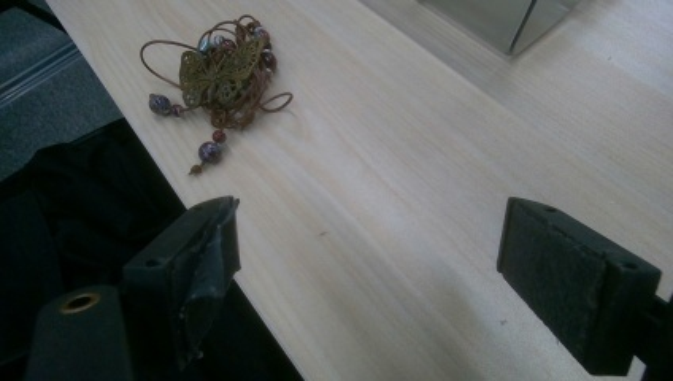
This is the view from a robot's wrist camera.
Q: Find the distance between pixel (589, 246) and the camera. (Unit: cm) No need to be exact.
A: 7 cm
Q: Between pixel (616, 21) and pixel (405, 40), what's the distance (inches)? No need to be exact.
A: 4 in
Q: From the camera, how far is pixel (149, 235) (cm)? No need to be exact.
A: 25 cm
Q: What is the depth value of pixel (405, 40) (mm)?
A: 176 mm
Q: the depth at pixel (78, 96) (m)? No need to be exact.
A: 1.01 m
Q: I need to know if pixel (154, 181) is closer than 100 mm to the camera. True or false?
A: false
